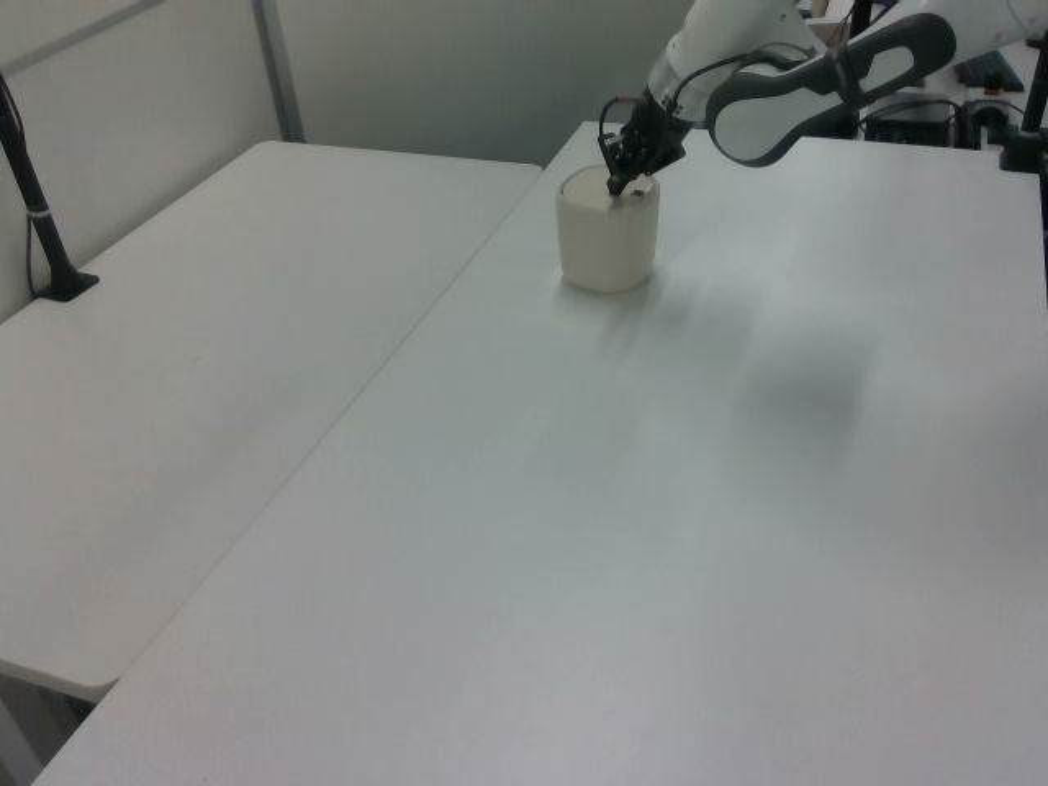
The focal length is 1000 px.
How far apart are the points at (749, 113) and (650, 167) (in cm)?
29.2
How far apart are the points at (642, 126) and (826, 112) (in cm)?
27.2
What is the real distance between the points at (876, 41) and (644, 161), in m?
0.390
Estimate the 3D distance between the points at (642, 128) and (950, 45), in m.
0.385
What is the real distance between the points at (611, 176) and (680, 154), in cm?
9.4
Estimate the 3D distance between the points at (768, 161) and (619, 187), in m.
0.300
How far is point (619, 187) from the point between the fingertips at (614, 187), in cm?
1.8
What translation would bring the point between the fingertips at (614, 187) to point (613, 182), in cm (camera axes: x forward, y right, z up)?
-2.4, -0.4, 0.2
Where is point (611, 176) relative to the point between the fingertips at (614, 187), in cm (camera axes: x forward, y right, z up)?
-2.3, -0.6, 1.0
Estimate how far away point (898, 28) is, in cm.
92.6
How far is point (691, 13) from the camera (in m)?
1.098
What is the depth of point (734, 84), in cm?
103.1
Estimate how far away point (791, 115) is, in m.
1.011
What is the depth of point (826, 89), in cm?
98.1
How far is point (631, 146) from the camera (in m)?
1.251
